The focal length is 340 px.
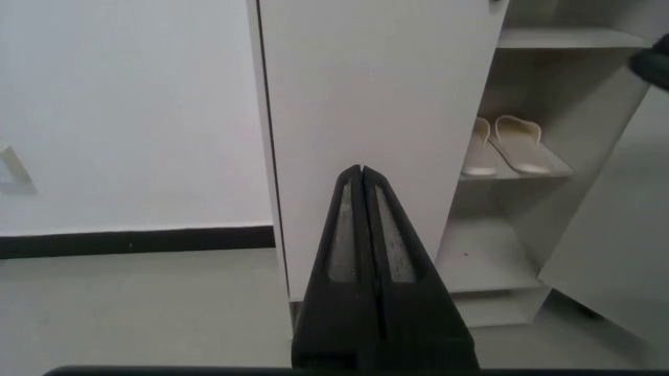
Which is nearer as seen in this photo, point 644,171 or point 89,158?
point 644,171

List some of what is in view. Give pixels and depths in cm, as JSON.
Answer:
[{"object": "bottom shelf", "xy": [486, 256], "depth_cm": 62.7}]

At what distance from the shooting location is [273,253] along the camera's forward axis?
2.494ft

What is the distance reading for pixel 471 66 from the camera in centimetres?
32.7

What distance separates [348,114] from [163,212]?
534mm

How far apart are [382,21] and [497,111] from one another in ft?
1.38

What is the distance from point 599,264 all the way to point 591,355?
244 mm

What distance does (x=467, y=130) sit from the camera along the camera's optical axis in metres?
0.37

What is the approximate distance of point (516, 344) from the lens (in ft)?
2.08

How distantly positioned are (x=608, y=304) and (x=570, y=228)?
0.13 metres

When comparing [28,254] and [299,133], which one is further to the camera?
[28,254]

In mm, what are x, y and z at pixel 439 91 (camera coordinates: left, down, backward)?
(-106, -101, -339)

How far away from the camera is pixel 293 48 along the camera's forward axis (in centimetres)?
29.9

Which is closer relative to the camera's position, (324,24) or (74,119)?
(324,24)

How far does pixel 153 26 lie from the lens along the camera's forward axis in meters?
0.51

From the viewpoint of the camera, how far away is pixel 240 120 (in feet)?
1.99

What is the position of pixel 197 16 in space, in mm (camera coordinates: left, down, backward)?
(204, -265, -507)

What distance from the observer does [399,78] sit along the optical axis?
0.33 metres
